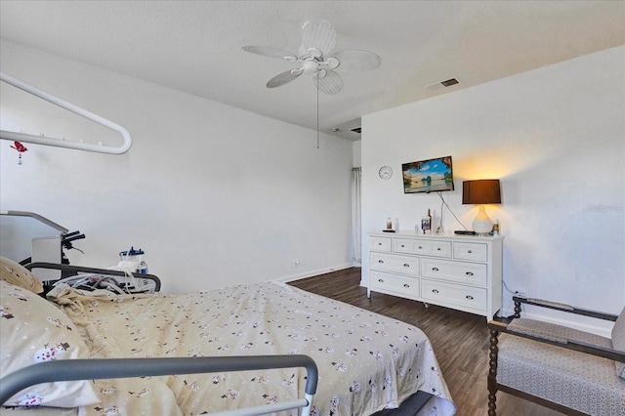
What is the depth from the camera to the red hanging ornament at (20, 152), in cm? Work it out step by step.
Opposite edges: (13, 142), (22, 163)
Actual size across the view: about 21.3 cm
Apparent size = sqrt((22 - 13)^2 + (163 - 142)^2) = 23 px
Focal length: about 280 px
Distance from the camera = focal length * actual size / apparent size = 280 * 21.3 / 23 = 259.3 cm
